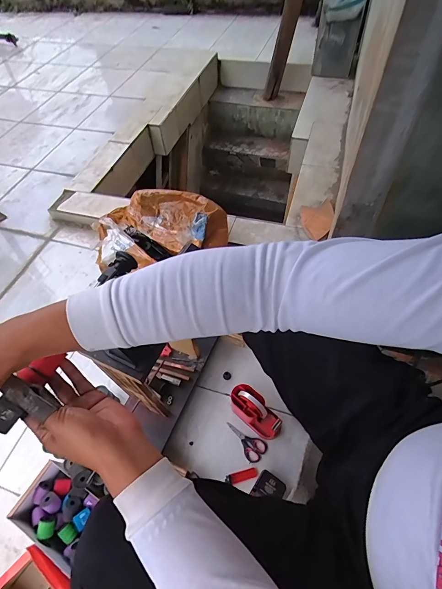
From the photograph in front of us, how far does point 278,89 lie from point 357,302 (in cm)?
251.2

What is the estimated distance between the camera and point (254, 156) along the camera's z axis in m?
2.37

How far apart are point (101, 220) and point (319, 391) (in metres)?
0.95

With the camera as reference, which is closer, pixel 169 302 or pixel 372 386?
pixel 169 302

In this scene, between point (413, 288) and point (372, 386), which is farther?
point (372, 386)

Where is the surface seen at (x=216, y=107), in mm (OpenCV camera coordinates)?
(-32, -1386, 2334)

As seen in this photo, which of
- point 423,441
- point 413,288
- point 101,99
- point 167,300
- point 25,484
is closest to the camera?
point 413,288

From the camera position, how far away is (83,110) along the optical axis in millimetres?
1974

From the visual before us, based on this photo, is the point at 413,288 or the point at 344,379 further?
the point at 344,379

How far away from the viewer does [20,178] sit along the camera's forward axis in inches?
63.06

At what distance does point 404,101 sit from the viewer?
1.749ft

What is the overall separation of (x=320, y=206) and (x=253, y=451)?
3.166 feet

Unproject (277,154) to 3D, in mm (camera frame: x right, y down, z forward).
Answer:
(419, -1049, 2359)

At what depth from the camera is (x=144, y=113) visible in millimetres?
1785

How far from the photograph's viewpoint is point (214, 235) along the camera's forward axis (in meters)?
1.08

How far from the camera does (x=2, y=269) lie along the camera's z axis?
127.0cm

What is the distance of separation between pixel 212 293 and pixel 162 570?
276 millimetres

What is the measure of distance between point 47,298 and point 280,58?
6.744 ft

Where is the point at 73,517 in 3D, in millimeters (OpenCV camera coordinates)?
(-323, 491, 693)

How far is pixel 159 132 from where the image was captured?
5.743 feet

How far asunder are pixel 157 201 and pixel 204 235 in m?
0.23

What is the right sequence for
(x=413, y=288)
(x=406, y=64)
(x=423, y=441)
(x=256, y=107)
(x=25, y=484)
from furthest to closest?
1. (x=256, y=107)
2. (x=25, y=484)
3. (x=406, y=64)
4. (x=423, y=441)
5. (x=413, y=288)

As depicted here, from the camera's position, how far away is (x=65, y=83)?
2283 mm
